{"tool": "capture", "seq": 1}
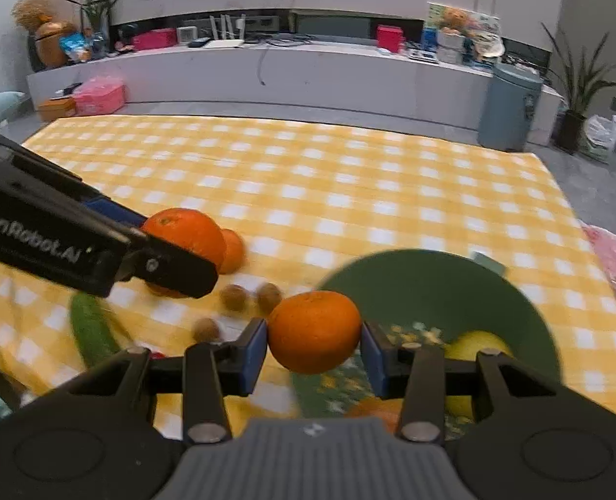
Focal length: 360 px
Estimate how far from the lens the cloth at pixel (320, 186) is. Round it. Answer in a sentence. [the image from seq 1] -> That's 50 cm.
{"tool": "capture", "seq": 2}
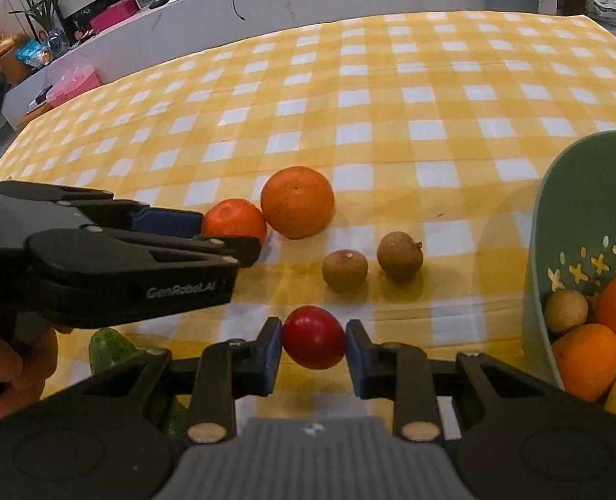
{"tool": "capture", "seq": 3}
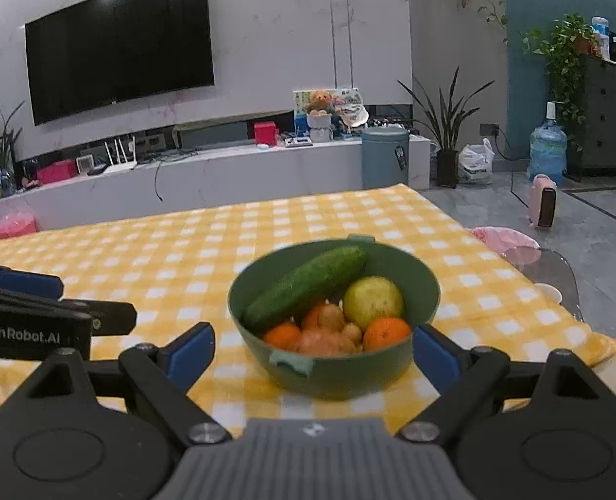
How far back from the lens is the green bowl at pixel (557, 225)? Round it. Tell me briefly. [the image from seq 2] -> 16 cm.
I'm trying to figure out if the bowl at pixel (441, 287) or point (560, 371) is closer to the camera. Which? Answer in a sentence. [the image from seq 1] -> The closer one is point (560, 371).
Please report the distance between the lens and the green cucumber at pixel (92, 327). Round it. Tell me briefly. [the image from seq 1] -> Maybe 28 cm.
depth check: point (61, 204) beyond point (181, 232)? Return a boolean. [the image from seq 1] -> False
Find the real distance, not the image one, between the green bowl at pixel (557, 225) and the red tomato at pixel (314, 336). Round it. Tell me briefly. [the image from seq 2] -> Roughly 14 cm.
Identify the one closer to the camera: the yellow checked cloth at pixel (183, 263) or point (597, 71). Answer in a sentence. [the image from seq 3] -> It's the yellow checked cloth at pixel (183, 263).
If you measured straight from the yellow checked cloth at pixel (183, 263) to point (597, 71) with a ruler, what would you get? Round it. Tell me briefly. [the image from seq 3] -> About 293 cm.
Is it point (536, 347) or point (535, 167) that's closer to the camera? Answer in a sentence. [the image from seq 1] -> The closer one is point (536, 347).
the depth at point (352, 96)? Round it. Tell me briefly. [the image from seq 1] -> Approximately 170 cm.
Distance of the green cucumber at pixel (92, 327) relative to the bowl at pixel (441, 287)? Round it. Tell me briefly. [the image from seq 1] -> ~31 cm
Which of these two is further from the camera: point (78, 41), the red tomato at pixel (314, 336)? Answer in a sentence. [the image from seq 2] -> Point (78, 41) is deeper.
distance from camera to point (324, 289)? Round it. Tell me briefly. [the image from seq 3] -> Somewhere near 37 cm.
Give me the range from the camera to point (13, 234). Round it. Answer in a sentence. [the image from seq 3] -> I'd say 164 cm.
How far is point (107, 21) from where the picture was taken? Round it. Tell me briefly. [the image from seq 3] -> 156 cm or so.
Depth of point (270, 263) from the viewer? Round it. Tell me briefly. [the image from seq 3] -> Depth: 40 cm.
